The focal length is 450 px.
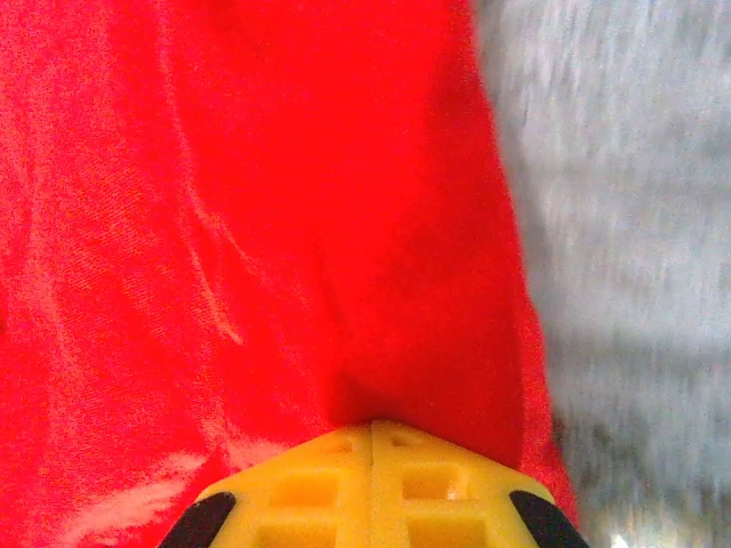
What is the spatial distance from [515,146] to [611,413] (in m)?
0.04

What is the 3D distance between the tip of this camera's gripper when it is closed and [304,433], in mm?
15

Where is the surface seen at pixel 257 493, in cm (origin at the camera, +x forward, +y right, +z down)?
(6.4, -1.6, 3.2)

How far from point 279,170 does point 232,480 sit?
5.4 centimetres

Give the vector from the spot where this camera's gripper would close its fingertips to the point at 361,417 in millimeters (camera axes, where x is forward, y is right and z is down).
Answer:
(-7, -2, -8)

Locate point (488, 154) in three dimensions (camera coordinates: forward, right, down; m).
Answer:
(0.072, 0.020, -0.019)

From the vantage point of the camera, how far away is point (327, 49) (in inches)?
2.98

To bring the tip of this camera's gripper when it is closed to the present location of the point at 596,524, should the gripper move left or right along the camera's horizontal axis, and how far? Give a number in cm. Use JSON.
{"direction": "right", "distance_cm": 3.8}

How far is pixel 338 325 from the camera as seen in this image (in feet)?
0.28

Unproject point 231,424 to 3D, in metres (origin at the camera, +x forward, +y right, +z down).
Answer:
(0.105, -0.032, 0.035)

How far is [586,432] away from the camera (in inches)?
2.84

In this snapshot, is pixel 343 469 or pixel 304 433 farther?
pixel 304 433

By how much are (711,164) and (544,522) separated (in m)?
0.05

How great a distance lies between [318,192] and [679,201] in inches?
2.21

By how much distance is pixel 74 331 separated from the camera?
116mm

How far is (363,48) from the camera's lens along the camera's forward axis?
0.241 feet

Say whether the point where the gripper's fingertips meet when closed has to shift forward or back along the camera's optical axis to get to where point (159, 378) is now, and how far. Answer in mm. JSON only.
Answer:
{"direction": "forward", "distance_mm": 18}

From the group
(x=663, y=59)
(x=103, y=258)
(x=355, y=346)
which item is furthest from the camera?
(x=103, y=258)

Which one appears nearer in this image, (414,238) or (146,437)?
(414,238)

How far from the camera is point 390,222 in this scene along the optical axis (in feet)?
0.25

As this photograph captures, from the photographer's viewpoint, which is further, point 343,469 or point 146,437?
point 146,437

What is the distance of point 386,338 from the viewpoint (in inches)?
3.16

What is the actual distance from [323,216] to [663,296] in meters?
0.06

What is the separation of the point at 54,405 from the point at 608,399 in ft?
0.46

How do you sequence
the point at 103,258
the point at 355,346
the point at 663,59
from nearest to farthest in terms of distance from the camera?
the point at 663,59, the point at 355,346, the point at 103,258

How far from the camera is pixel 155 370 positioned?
11.1 centimetres

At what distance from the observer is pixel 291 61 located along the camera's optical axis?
3.10 inches
